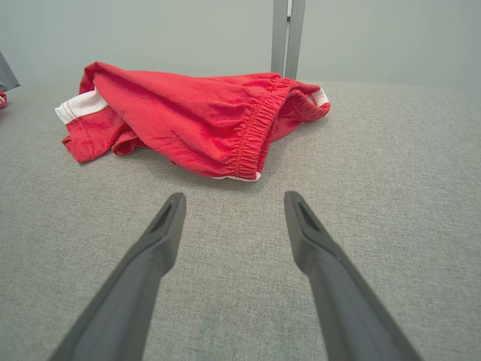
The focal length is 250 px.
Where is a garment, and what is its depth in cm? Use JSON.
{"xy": [208, 121], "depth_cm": 21.2}
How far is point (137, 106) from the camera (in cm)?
23.6
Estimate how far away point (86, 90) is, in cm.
30.2
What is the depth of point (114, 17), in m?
0.703
